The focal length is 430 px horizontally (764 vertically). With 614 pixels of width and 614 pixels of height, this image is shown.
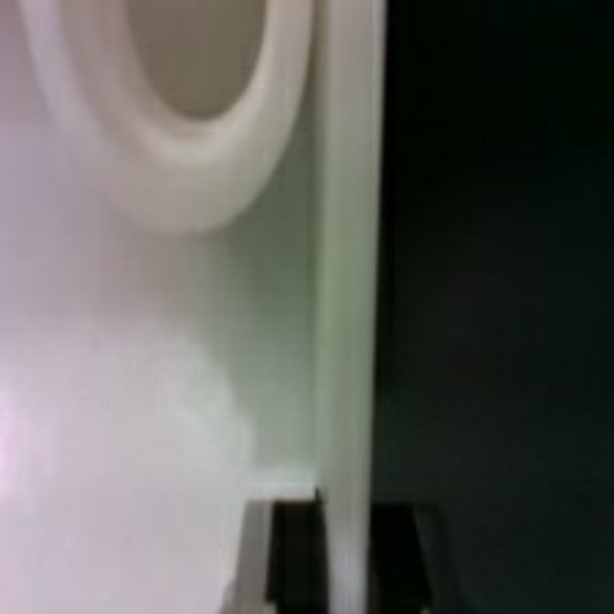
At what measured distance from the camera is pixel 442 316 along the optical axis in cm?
10.5
